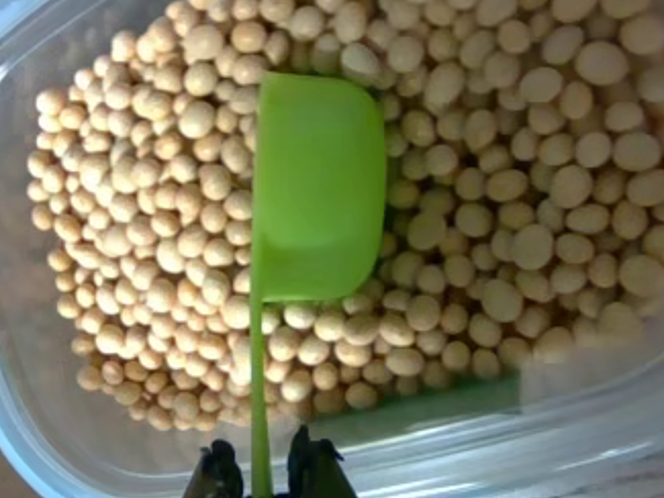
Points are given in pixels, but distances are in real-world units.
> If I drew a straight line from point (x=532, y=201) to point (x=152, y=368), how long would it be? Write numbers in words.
Nine centimetres
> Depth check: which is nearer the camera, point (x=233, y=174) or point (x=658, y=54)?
Point (x=658, y=54)
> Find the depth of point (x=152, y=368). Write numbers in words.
Sixteen centimetres
